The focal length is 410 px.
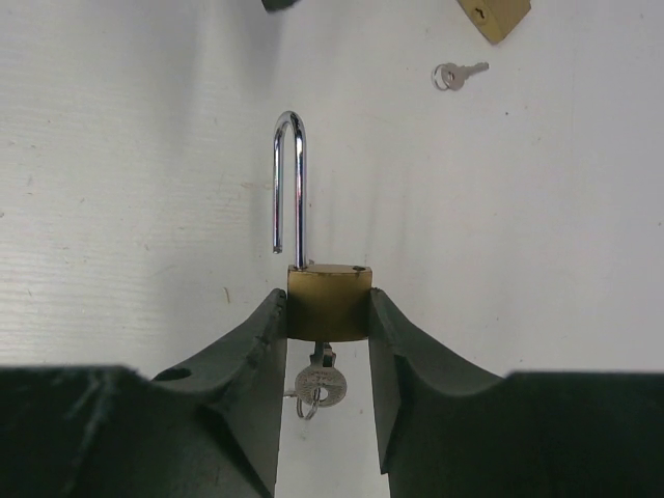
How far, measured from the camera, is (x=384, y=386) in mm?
108

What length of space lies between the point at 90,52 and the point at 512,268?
0.30m

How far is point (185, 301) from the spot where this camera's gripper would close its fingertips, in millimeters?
112

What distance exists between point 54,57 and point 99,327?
0.469 feet

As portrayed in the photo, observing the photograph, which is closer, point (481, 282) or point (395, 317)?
point (395, 317)

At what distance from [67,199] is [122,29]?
0.10m

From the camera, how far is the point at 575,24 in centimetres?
33.2

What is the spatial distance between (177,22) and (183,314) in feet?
0.55

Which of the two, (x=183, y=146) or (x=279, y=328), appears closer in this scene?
(x=279, y=328)

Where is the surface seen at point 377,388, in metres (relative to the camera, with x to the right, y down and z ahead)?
(0.014, 0.043, 0.125)

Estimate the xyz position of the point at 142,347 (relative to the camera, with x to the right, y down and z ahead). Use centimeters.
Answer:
(-10.4, 5.2, 21.8)

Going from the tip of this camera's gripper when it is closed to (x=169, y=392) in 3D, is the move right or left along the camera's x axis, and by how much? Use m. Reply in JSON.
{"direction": "left", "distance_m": 0.016}

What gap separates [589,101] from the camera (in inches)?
13.17

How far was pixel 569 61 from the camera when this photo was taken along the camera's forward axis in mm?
328

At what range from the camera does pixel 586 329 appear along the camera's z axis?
325 mm

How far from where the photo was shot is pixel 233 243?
236 mm

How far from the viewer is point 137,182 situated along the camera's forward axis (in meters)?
0.22

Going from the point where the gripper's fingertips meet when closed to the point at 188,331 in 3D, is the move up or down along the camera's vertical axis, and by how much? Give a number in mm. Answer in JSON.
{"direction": "down", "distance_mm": 27}

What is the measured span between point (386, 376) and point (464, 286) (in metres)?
0.20

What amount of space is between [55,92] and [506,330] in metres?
0.32

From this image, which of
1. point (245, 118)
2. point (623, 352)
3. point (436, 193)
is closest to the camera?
point (245, 118)

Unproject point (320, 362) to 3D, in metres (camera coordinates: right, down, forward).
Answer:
(-0.005, 0.041, 0.148)

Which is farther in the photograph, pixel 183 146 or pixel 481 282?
pixel 481 282

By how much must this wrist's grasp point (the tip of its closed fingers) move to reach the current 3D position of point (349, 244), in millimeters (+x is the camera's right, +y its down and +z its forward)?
(11, -22, 110)

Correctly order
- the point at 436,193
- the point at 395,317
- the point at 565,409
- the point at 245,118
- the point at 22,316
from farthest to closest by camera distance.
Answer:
the point at 436,193 → the point at 245,118 → the point at 22,316 → the point at 395,317 → the point at 565,409

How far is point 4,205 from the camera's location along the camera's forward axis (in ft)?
0.66

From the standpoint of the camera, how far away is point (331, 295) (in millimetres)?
140
